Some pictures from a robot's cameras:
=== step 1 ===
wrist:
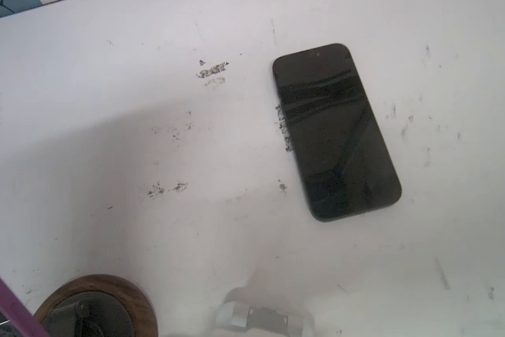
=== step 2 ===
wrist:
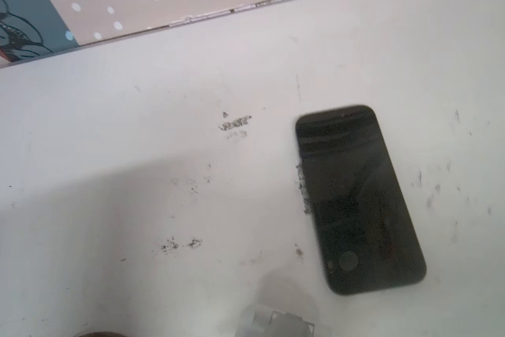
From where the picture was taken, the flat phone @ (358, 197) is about 21.3 centimetres away.
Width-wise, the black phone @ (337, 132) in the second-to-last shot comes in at 7.4 centimetres.
